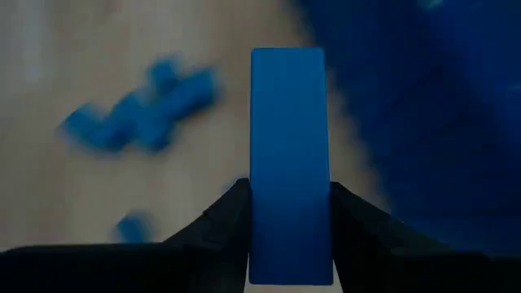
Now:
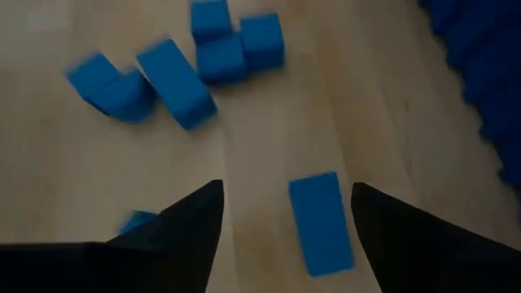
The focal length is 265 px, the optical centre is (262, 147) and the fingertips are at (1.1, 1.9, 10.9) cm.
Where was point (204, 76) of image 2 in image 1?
[166, 115]
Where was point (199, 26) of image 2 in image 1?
[159, 80]
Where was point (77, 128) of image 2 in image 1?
[71, 160]
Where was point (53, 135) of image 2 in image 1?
[52, 168]
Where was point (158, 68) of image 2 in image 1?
[135, 112]
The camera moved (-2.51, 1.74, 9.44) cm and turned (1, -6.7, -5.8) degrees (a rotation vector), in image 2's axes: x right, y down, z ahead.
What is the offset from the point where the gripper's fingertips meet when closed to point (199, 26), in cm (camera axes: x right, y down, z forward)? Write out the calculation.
In image 1: (159, 80)
Lens distortion: small
Corrected for the turn = (159, 80) rotated by (-1, 6.7, 5.8) degrees = (200, 79)
Disparity in y = 79 - 26 = 53 px
Pixels from centre = 79 - 147 = -68 px
Depth = (focal length × move down - pixels from centre × move ahead) / disparity = (265 × 1.74 - (-68) × 9.44) / 53 = (461.1 - (-641.92)) / 53 = 1103.02 / 53 = 20.8 cm
Right of the camera = (x - centre x) × depth / focal length = (199 - 262) × 20.8 / 265 = -4.9 cm
Down from the camera = (y - centre y) × depth / focal length = (26 - 147) × 20.8 / 265 = -9.5 cm
Offset = (right, down, depth) - fingertips = (-4.9, -9.5, 20.8) - (1.1, 1.9, 10.9) = (-6.0, -11.4, 9.9) cm
Between the fingers? no
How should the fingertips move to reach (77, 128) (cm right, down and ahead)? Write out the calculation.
In image 1: (71, 160)
Lens distortion: small
Corrected for the turn = (71, 160) rotated by (-1, 6.7, 5.8) degrees = (114, 147)
Disparity in x = 114 - 77 = 37 px
Pixels from centre = 114 - 262 = -148 px
Depth = (focal length × move right - pixels from centre × move ahead) / disparity = (265 × (-2.51) - (-148) × 9.44) / 37 = (-665.15 - (-1397.12)) / 37 = 731.97 / 37 = 19.8 cm
Right of the camera ≈ -14.0 cm
Down from the camera ≈ -1.5 cm
Offset = (right, down, depth) - fingertips = (-14.0, -1.5, 19.8) - (1.1, 1.9, 10.9) = (-15.1, -3.4, 8.9) cm
Between the fingers? no
